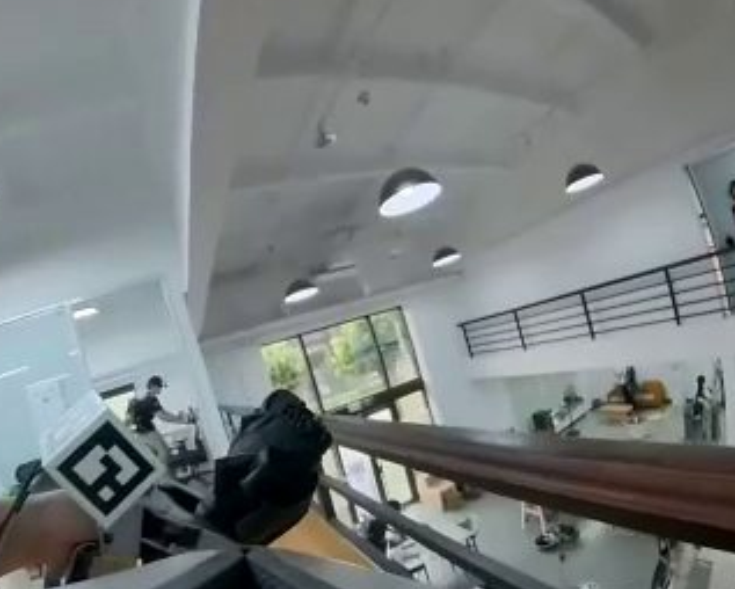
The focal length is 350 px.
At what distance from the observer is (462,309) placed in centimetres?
829.7

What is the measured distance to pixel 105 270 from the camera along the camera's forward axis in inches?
108.19

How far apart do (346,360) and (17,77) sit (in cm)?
663.6

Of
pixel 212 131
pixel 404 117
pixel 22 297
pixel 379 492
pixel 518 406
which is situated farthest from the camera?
pixel 518 406

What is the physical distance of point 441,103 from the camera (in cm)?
417.7

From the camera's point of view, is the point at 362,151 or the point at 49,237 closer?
the point at 49,237

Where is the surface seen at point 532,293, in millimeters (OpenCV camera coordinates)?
(3135, -92, 6858)

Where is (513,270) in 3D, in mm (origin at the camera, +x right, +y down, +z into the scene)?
(2839, -519, 7080)

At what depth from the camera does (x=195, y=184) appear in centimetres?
159.8

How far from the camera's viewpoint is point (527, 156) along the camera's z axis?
6023 mm

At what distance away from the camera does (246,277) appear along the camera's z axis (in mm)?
6024

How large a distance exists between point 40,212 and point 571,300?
25.277 ft

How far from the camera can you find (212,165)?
1.522 meters

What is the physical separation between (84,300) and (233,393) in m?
3.494

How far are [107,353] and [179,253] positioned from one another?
1.250 meters

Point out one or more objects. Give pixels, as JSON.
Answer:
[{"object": "umbrella", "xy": [267, 467]}]

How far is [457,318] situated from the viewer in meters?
8.410

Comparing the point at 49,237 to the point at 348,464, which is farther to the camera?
the point at 348,464
